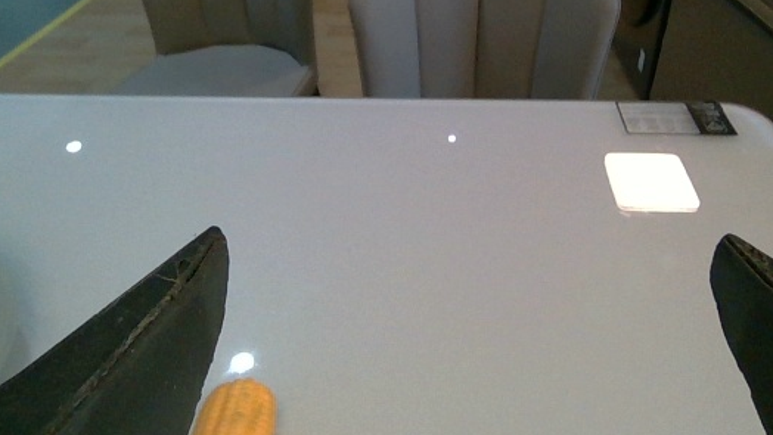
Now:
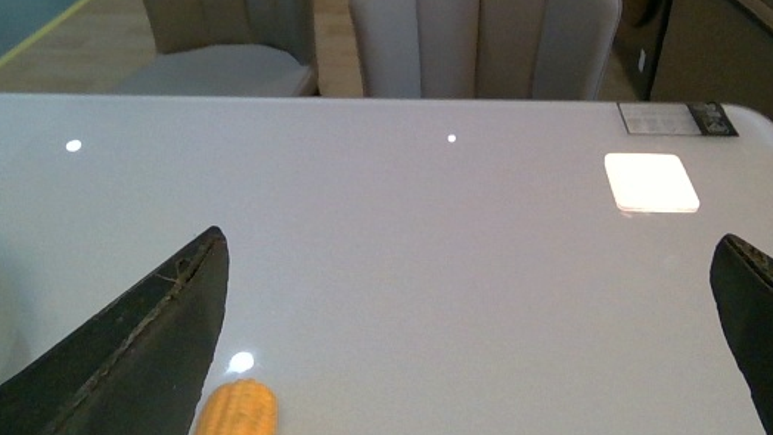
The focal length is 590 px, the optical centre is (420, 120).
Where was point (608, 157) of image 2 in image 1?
[608, 156]
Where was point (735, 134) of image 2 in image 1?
[734, 133]
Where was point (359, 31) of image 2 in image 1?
[358, 31]
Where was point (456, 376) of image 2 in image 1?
[455, 375]
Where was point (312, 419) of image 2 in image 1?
[311, 418]
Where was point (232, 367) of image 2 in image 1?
[232, 367]
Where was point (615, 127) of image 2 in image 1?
[615, 127]
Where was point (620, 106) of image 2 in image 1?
[619, 106]
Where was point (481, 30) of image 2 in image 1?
[480, 30]
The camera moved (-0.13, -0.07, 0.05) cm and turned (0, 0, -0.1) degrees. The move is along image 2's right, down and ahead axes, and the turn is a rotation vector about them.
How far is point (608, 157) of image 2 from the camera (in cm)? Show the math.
Match in image 1: (608, 156)
Lens distortion: small
With the camera's turn undone = (608, 156) rotated by (0, 0, 0.1) degrees = (608, 156)
Shift in y = 156 - 157 = -1 px, too small to triangulate
Depth ~ 71.7 cm
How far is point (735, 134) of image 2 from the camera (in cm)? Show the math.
Match in image 1: (734, 133)
Lens distortion: small
With the camera's turn undone = (734, 133) rotated by (0, 0, 0.1) degrees = (734, 134)
Shift in x = 734 - 735 = -1 px, too small to triangulate
Depth ~ 75.0 cm
